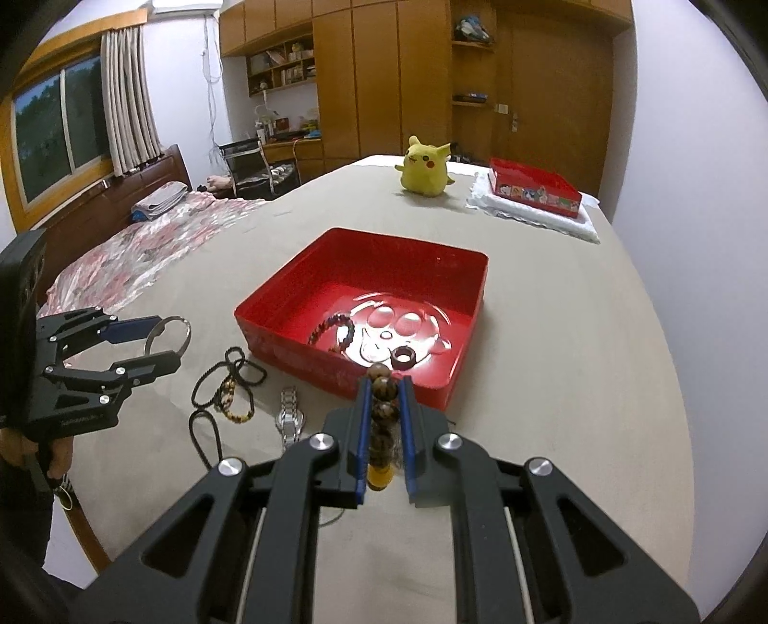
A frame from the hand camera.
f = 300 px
Width across the red tray near (x=406, y=291), please. [centimeters] Number only. -> 28.0
Can you measure the red box near (x=534, y=187) to the red tray near (x=406, y=291) (centimeters)? Number only. -> 49.3
what is distance of the red box near (x=534, y=187) to the camera
[centimeters] Number only. -> 62.8
Looking at this photo, what's the depth of the red tray near (x=406, y=291) (centimeters)? Number only. -> 42.7
